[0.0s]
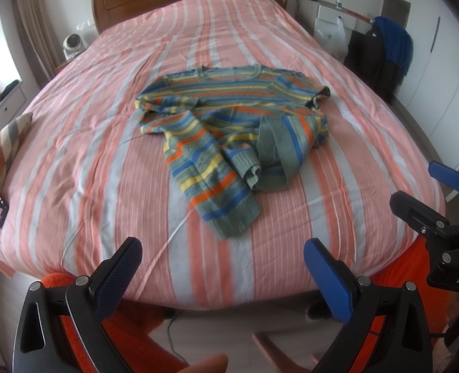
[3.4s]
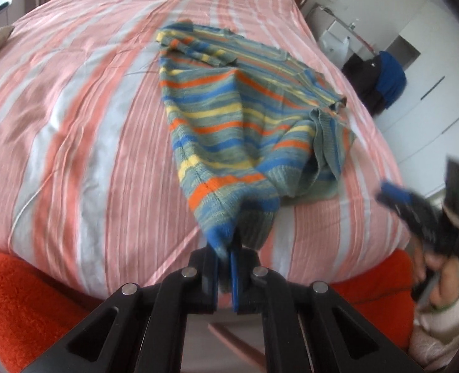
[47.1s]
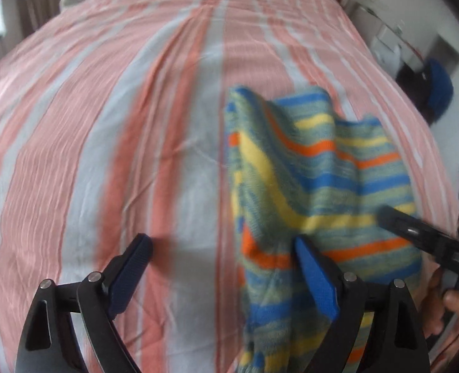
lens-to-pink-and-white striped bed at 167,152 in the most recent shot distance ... 11.6 centimeters
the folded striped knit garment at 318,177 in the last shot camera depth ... 12.3 centimeters
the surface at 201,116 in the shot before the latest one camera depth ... 18.3 centimeters
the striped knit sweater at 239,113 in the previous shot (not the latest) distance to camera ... 18.7 centimeters
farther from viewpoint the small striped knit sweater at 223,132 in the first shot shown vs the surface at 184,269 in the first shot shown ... the small striped knit sweater at 223,132 in the first shot shown
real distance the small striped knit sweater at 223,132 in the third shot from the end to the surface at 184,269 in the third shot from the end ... 20.3 centimeters
